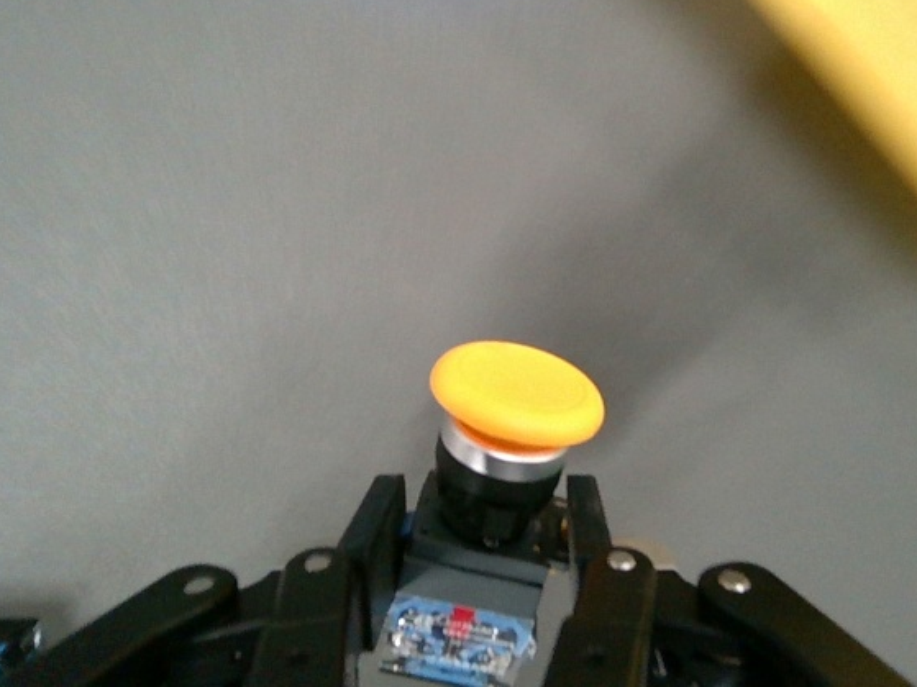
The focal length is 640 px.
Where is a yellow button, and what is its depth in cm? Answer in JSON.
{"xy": [514, 392], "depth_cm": 13.2}
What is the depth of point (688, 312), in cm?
22.3
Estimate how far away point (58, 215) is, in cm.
19.5
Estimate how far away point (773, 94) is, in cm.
20.4
